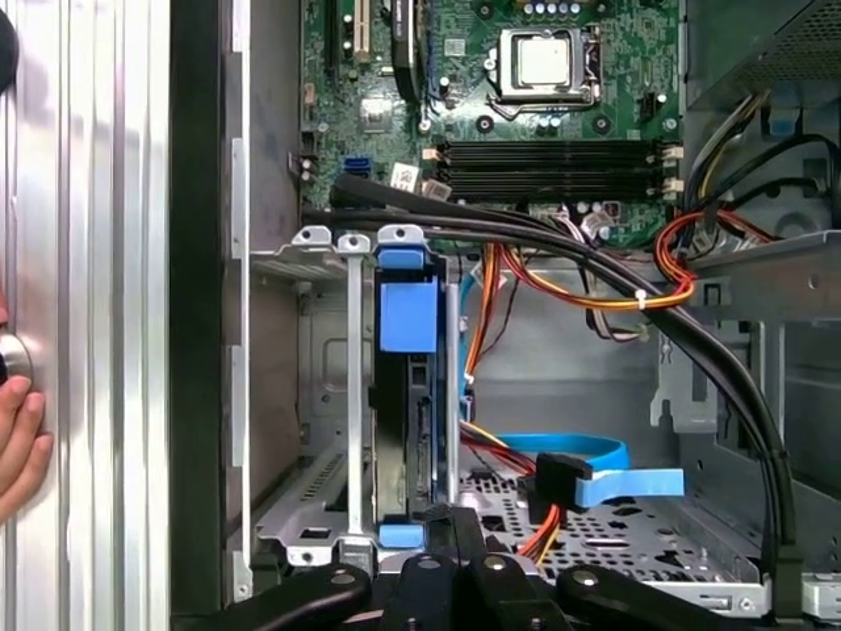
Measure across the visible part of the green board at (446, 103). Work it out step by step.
Physical span ≈ 24.1 cm
Edge pixels: (302, 103), (677, 103)
Apparent span = 677 - 302 = 375 px
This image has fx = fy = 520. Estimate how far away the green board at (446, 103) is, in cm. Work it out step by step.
Depth = focal length * physical span / apparent span = 520 * 24.1 / 375 = 33.4 cm
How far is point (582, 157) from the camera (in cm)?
32.6
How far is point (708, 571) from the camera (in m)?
0.213
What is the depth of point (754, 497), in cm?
25.5
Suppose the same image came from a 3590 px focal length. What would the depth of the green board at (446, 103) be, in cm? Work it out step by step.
Depth = focal length * physical span / apparent span = 3590 * 24.1 / 375 = 230.7 cm
